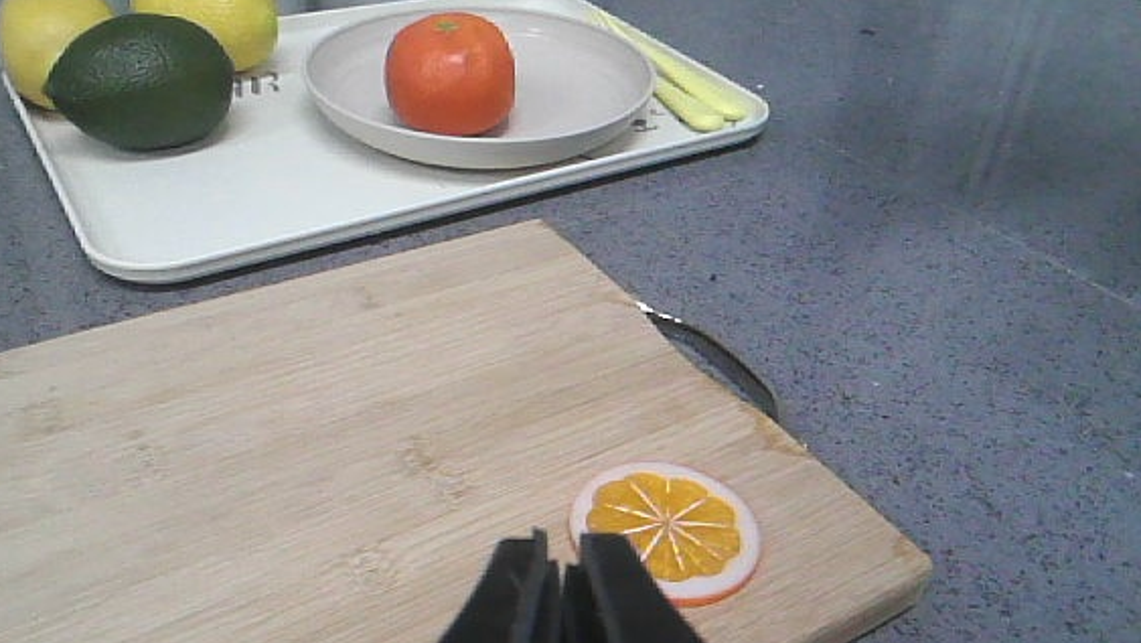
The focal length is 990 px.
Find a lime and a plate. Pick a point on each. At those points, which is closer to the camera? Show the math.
Lime: pixel (142, 80), depth ≈ 47.8 cm
Plate: pixel (584, 82), depth ≈ 62.0 cm
Comparison: 47.8 < 62.0
Closer: lime
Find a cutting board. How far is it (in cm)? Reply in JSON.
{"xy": [201, 522], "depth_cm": 30.4}
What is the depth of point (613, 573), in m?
0.113
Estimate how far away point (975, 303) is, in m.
0.453
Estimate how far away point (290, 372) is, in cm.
36.3
